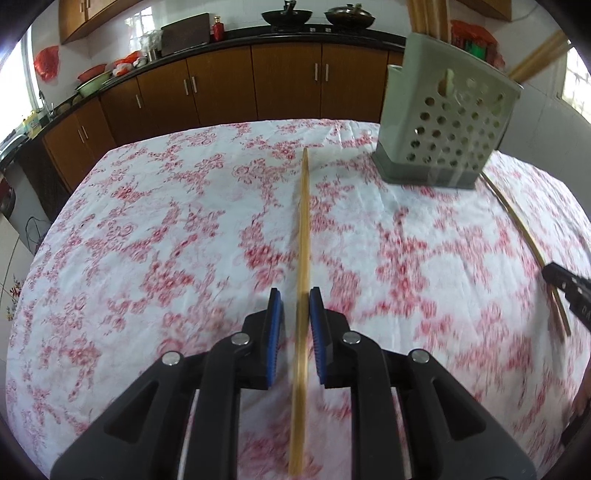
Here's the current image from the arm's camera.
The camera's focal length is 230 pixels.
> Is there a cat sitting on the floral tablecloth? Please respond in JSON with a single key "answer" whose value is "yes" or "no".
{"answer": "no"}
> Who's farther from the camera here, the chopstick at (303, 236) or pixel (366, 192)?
Pixel (366, 192)
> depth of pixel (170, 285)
13.0 cm
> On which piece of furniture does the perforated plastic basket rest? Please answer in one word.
Table
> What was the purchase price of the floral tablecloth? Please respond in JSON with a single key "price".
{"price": "cannot be determined from the photo"}
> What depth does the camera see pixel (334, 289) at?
12.9 cm
